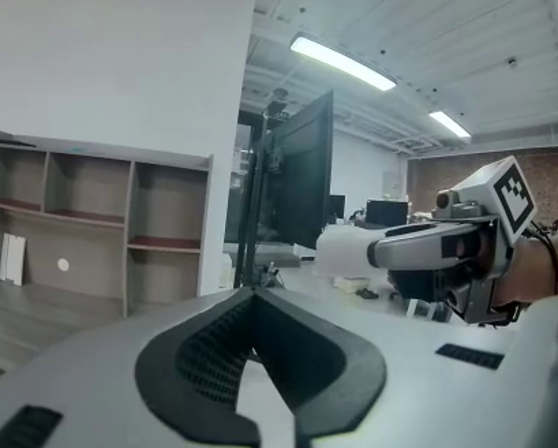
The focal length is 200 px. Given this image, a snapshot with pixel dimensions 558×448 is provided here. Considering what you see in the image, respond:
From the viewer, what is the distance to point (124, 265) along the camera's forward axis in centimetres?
57.5

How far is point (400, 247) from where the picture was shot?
16.9 centimetres

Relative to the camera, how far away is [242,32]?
68.4 cm

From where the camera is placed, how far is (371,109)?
2.864 metres

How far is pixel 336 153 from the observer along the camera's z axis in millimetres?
4034

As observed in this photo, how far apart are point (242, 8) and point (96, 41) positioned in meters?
0.712

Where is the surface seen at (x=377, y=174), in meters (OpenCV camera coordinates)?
(2.335, -1.101, 4.576)

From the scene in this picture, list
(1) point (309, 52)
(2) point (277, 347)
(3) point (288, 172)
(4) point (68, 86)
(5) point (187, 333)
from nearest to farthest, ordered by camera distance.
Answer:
1. (5) point (187, 333)
2. (2) point (277, 347)
3. (4) point (68, 86)
4. (3) point (288, 172)
5. (1) point (309, 52)

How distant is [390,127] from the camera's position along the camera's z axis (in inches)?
133.00

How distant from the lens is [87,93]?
0.489 meters

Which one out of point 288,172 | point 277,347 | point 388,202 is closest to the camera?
point 277,347

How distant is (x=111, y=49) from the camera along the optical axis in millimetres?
477

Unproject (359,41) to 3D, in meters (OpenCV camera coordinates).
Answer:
(0.923, -1.844, 1.590)

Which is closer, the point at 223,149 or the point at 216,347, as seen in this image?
the point at 216,347

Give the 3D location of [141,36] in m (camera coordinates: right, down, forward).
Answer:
(-0.565, -0.769, 0.513)

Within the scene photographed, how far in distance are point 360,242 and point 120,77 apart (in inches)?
38.04

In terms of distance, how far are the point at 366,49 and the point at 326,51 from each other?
0.838 metres

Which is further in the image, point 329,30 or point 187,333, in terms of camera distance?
point 329,30

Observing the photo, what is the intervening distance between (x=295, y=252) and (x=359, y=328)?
4059 millimetres

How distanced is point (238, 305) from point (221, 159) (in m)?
0.758

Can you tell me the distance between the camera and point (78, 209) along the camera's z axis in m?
0.569

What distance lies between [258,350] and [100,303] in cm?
87.0

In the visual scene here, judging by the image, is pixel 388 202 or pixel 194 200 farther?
pixel 388 202
